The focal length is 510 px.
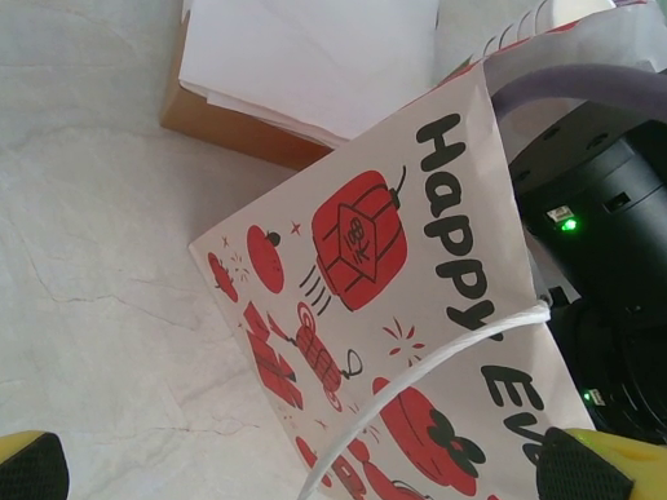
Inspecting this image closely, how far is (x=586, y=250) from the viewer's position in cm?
16.0

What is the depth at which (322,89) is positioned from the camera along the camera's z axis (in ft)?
1.21

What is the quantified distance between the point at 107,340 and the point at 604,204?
28.7 cm

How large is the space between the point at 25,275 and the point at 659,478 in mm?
328

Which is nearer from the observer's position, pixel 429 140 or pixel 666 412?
pixel 429 140

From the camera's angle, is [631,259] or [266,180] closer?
[631,259]

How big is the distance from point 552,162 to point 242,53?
0.799 ft

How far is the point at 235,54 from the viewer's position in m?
0.34

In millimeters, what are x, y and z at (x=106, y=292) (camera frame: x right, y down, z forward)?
(-149, 28, 322)

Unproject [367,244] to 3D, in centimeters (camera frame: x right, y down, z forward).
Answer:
(1.2, -0.2, 18.4)

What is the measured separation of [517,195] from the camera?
0.16 m

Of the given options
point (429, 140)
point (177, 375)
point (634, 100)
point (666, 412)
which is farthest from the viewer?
point (177, 375)

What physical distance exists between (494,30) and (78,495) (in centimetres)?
60.0

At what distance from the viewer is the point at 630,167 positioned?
0.14m

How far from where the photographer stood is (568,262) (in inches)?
6.61

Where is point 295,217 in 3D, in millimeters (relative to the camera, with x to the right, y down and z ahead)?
(-16, -14, 217)

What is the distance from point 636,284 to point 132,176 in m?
0.30

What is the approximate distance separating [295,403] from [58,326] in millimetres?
156

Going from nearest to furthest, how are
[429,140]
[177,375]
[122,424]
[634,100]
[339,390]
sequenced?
1. [634,100]
2. [429,140]
3. [339,390]
4. [122,424]
5. [177,375]

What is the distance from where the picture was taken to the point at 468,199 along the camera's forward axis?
14.3 centimetres

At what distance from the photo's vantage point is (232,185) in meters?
0.38

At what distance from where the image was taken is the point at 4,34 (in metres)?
0.32

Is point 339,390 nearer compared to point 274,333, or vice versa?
point 339,390
